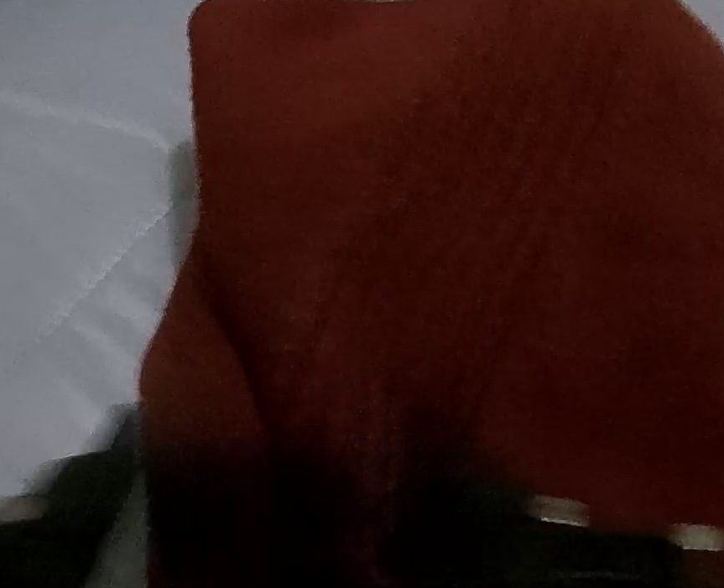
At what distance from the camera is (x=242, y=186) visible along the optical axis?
0.12 m

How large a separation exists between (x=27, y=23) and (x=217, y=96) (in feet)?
0.88

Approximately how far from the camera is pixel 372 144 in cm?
12.5

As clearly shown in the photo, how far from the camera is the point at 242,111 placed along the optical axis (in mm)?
130

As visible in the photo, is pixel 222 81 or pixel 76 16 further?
pixel 76 16

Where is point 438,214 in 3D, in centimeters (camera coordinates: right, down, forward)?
(1.8, -1.9, 12.1)

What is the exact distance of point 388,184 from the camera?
12.2 cm

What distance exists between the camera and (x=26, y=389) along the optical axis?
0.546 ft

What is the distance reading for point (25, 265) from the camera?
7.46 inches

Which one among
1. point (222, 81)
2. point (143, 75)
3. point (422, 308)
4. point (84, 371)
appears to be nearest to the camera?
point (422, 308)

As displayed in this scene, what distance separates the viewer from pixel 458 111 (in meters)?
0.13

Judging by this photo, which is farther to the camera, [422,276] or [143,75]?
[143,75]

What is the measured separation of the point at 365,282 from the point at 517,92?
75 mm

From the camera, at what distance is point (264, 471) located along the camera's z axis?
105 mm

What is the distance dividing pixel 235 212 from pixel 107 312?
9.5 cm

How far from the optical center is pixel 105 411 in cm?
16.5

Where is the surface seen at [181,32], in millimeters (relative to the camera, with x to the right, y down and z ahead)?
(-99, -151, 255)

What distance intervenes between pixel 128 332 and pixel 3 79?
0.21 meters

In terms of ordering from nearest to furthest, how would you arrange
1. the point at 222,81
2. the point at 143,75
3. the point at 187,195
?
the point at 222,81, the point at 187,195, the point at 143,75

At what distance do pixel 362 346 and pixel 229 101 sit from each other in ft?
0.25

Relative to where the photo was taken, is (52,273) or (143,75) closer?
(52,273)

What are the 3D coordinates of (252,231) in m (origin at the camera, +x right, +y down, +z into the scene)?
(-0.026, -0.015, 0.120)

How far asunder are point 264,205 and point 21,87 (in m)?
0.23
